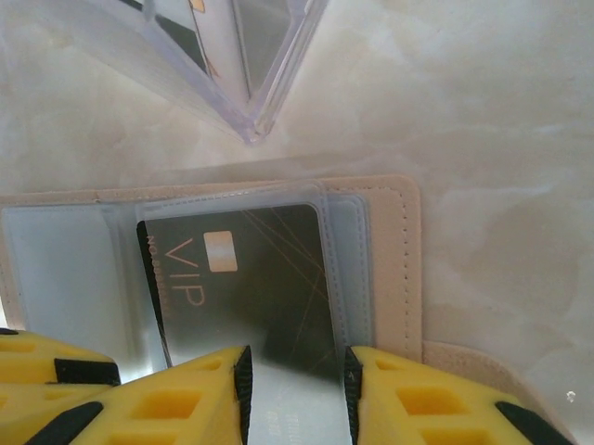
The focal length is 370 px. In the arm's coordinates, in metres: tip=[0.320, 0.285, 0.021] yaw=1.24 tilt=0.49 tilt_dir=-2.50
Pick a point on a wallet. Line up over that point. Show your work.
Wallet: pixel (386, 238)
Where the gripper would land: (308, 353)
Offset right in the picture ≈ 0.018 m
Offset up in the picture ≈ 0.033 m
Picture right, in the arm's axes = (cos(yaw), sin(yaw)) = (cos(1.24), sin(1.24)) = (0.325, 0.946)
Picture up, in the arm's axes = (-sin(yaw), cos(yaw)) = (-0.946, 0.325)
Move = offset right * picture right + offset up * picture up = 0.018 * (0.325, 0.946) + 0.033 * (-0.946, 0.325) = (-0.025, 0.028) m
Goal = tip + move = (0.320, 0.285) + (-0.025, 0.028) = (0.295, 0.313) m
Distance to move = sqrt((-0.025)^2 + 0.028^2) = 0.038 m
Already lined up (within 0.02 m)? 0.038 >= 0.02, so no
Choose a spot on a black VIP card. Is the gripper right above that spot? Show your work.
Black VIP card: pixel (236, 277)
Where the gripper would land: (308, 353)
Offset right in the picture ≈ -0.020 m
Offset up in the picture ≈ 0.019 m
Picture right, in the arm's axes = (cos(yaw), sin(yaw)) = (cos(1.24), sin(1.24)) = (0.325, 0.946)
Picture up, in the arm's axes = (-sin(yaw), cos(yaw)) = (-0.946, 0.325)
Move = offset right * picture right + offset up * picture up = -0.020 * (0.325, 0.946) + 0.019 * (-0.946, 0.325) = (-0.024, -0.013) m
Goal = tip + move = (0.320, 0.285) + (-0.024, -0.013) = (0.296, 0.272) m
Distance to move = sqrt((-0.024)^2 + (-0.013)^2) = 0.027 m
Lined up (within 0.02 m)? 0.027 >= 0.02, so no
